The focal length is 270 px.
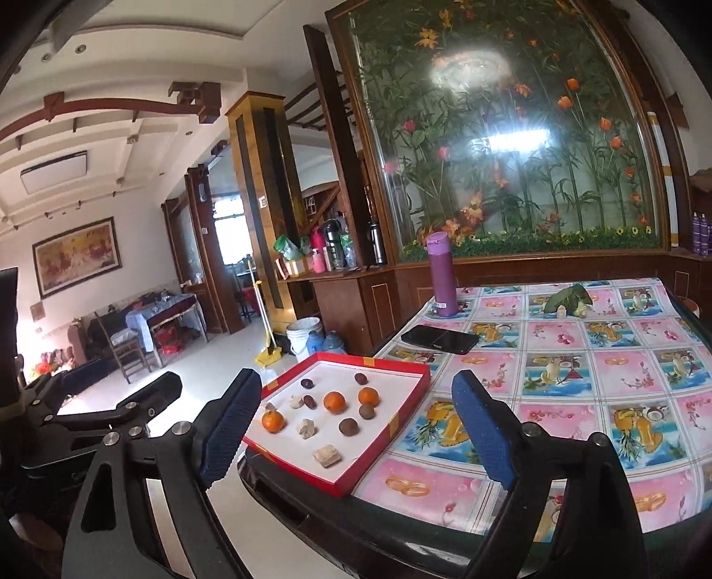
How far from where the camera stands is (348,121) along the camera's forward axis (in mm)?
1765

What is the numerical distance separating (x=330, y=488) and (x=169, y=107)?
2592mm

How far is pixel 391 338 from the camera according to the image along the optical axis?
2.088 ft

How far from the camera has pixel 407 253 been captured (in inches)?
68.28

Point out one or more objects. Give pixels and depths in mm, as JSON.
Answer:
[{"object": "patterned tablecloth", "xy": [579, 379], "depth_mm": 312}, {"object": "red tray", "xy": [392, 426], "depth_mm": 318}, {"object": "purple bottle", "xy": [442, 274], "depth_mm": 688}, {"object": "black phone", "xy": [439, 340], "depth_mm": 566}]

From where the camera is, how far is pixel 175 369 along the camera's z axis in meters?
2.683

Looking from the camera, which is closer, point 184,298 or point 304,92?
point 304,92

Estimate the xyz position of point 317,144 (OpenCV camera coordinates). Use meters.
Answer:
(-0.675, -2.819, 4.451)

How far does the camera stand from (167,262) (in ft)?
13.951

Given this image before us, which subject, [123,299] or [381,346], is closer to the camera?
[381,346]

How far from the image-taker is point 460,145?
51.28 inches

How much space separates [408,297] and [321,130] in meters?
3.944

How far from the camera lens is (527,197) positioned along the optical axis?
1.210 meters

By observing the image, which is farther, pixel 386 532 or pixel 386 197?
pixel 386 197

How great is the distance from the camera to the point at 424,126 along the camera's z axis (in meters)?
1.372

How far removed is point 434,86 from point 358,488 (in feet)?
6.028

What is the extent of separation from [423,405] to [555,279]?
1.249 meters

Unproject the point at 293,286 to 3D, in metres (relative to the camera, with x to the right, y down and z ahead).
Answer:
(-0.530, -0.096, 2.333)
